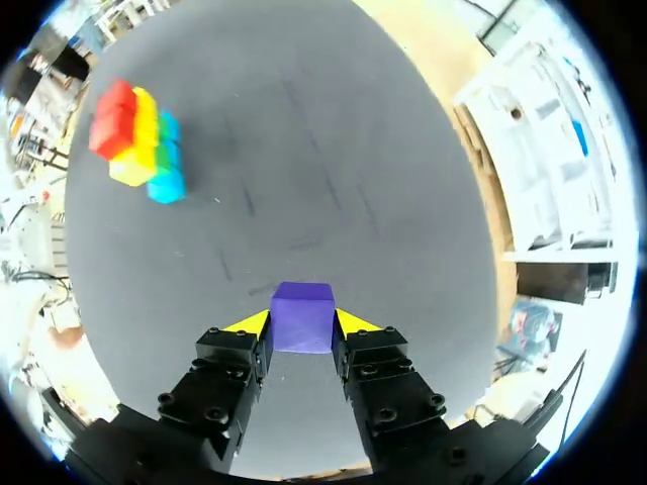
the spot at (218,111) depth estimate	8.6 inches
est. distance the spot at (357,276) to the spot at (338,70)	10.6 inches
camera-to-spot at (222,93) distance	8.6 inches
